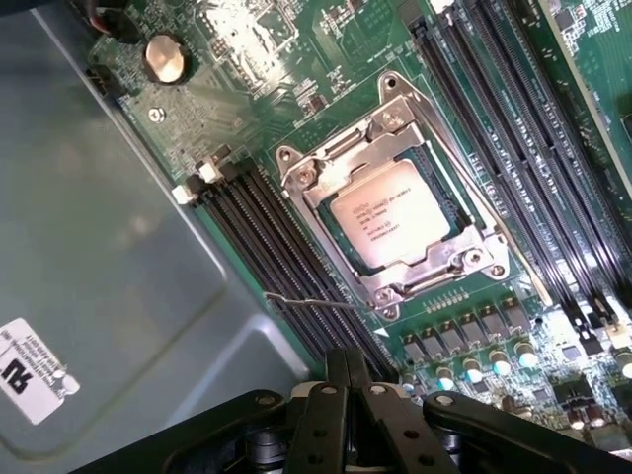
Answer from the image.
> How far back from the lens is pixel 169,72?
Estimated at 17.8 centimetres.
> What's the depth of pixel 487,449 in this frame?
It's 8.6 centimetres away.
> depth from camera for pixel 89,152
17.4 centimetres.
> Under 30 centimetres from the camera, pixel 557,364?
yes
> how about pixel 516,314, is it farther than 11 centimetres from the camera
yes
